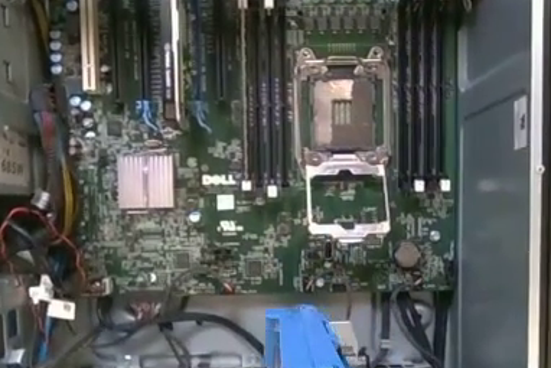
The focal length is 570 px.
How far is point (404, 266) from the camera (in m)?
0.473
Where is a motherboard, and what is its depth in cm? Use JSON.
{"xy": [254, 68], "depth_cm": 45.6}
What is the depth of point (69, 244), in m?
0.420
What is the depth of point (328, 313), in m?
0.494
